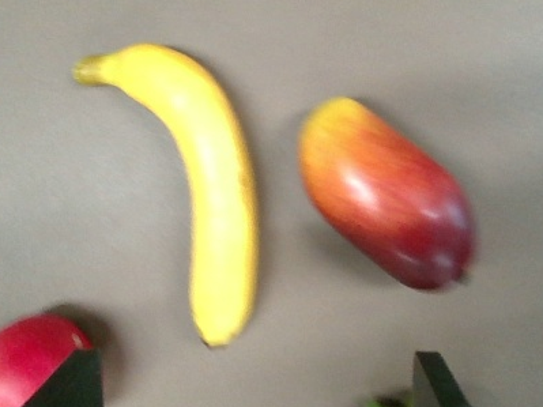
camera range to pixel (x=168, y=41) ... 13 inches
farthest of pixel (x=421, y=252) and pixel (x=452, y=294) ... Pixel (x=452, y=294)
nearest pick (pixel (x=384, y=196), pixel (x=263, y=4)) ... Pixel (x=384, y=196)
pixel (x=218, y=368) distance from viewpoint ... 14 inches
